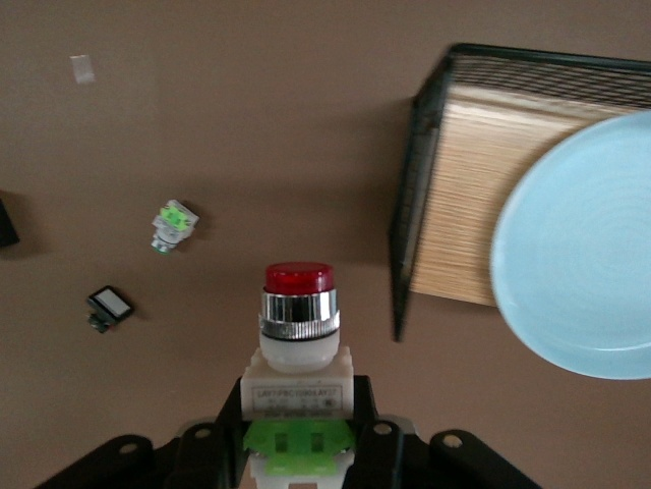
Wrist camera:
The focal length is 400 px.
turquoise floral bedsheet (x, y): Turquoise floral bedsheet not visible.
pixel of the red button: x=297, y=337
